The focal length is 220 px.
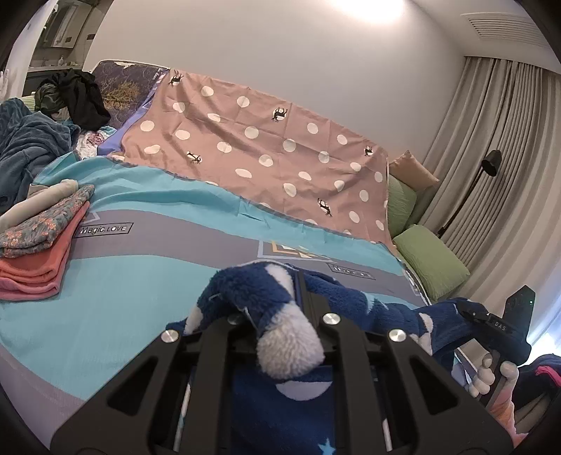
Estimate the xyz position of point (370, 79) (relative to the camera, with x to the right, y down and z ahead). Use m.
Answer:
(0.595, -0.947, 1.107)

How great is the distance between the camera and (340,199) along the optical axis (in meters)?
1.071

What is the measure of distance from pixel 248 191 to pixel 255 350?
70.7cm

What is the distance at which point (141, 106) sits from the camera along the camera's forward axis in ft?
2.547

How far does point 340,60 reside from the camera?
103.0 cm

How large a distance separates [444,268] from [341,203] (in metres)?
0.722

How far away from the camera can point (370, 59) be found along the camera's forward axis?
103.3 centimetres

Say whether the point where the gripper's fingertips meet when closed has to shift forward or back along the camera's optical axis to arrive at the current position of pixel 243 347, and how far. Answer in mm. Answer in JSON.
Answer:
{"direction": "back", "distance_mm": 59}

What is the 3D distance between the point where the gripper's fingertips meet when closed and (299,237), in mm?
635

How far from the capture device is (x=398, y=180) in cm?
134.5

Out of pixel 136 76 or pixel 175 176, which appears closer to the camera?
pixel 175 176

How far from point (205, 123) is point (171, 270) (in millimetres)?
817

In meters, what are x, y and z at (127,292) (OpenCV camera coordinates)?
(-0.215, 0.098, 0.237)

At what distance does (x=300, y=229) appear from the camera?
796 mm

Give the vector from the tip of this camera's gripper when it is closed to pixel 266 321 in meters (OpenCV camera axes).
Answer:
(-0.005, 0.001, -0.057)

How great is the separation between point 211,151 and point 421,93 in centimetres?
157.0

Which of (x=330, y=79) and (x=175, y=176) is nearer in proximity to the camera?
(x=175, y=176)

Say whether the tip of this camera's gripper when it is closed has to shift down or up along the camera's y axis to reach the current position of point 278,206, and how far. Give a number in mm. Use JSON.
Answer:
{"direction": "up", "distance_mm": 94}

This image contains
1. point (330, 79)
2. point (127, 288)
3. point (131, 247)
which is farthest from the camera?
point (330, 79)

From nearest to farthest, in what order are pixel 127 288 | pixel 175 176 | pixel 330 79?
pixel 127 288
pixel 175 176
pixel 330 79

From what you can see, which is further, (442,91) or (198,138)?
(442,91)

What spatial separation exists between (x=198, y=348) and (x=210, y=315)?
0.87 inches

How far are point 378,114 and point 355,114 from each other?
0.598ft

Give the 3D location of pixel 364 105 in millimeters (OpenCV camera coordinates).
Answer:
(554, -769, 1189)

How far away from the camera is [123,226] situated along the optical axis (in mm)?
360

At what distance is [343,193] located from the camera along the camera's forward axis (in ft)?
3.610

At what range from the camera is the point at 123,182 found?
49.3 centimetres
